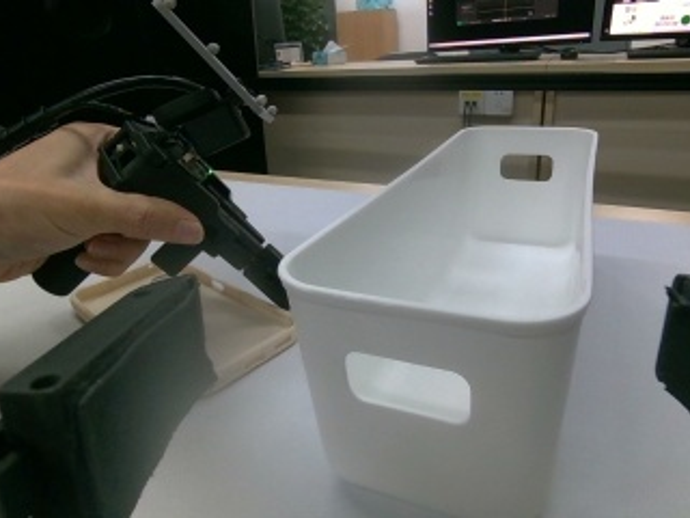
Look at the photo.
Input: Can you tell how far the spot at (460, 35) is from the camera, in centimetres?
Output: That's 174.0cm.
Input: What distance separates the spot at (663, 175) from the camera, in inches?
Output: Approximately 51.3in.
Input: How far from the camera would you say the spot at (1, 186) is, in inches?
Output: About 9.2in.
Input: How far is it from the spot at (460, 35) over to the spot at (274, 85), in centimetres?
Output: About 80.0cm apart.
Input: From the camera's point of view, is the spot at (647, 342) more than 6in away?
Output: Yes.
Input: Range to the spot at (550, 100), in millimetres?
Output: Maybe 1368mm.
